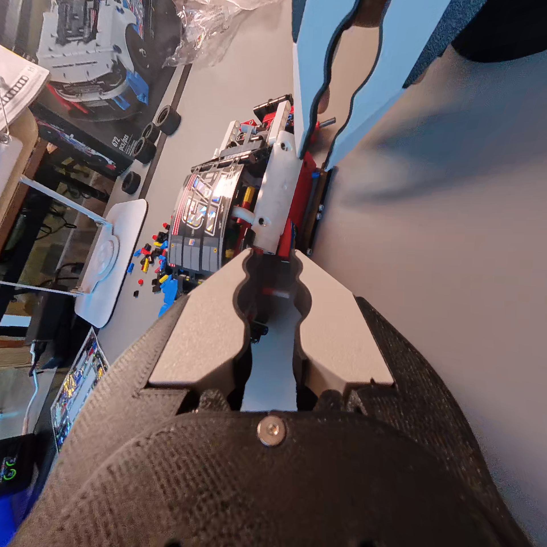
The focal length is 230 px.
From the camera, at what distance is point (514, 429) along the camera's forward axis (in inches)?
4.30

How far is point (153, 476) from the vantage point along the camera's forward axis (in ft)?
0.142

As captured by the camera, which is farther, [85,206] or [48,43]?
[85,206]

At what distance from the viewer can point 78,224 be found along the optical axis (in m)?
2.949

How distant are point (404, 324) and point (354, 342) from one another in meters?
0.090

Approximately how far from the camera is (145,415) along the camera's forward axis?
5.6 centimetres

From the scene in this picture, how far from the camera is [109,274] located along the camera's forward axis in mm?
395

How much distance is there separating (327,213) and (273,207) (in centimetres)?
5.1

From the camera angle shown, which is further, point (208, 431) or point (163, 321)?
point (163, 321)

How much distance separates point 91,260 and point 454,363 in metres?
0.576

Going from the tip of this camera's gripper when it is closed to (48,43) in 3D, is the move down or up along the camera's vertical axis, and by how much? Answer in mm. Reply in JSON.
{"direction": "up", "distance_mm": 342}

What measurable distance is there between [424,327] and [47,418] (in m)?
0.581

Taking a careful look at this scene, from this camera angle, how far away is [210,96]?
0.370 metres

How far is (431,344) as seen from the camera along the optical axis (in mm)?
135

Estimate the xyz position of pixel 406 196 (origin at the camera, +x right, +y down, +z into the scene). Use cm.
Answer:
(9.5, -5.5, 16.5)

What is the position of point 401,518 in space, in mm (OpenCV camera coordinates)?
(22, 42, 39)

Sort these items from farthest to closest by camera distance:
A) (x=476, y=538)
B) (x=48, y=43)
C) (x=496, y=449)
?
(x=48, y=43) > (x=496, y=449) > (x=476, y=538)

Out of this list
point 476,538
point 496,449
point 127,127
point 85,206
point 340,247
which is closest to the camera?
point 476,538

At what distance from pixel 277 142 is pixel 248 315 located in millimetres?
138

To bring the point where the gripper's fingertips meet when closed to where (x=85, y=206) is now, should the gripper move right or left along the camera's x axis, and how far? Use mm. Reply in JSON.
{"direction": "left", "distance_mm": 2317}

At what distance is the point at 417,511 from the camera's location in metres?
0.040

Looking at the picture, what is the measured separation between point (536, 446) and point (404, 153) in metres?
0.184

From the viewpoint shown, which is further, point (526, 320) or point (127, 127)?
point (127, 127)

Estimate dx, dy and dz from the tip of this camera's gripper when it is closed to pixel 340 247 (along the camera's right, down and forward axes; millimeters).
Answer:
(53, -6, 30)

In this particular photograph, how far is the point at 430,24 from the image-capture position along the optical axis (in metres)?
0.109

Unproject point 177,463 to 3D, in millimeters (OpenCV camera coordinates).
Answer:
(-19, 37, 45)

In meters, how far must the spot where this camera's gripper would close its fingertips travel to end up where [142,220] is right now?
0.326
